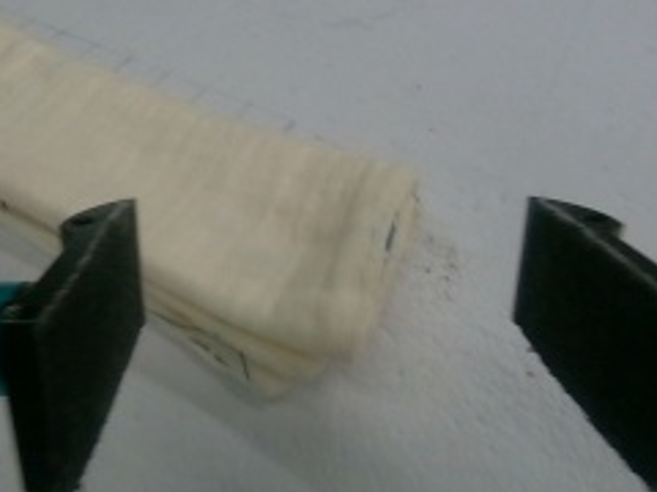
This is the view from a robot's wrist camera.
Could you estimate how far the surface at column 652, row 332 is from the camera (inches)? Number only.
3.1

Find the distance between the surface at column 146, row 69 and the camera. [inches] Number only.
9.0

Find which of the surface at column 86, row 151 and the surface at column 483, row 140 lies farther from the camera.
surface at column 483, row 140

closer to camera: the surface at column 50, row 239 or the surface at column 354, row 466?
surface at column 354, row 466

Q: distance between the surface at column 50, row 239 and the surface at column 644, row 318 (inches)? Number only.
6.0

How far is the surface at column 354, row 466 to the surface at column 146, row 69 (inches)? Number only.
6.7

Compute the depth of the surface at column 644, row 318 in camera coordinates. [inches] Number only.
3.1

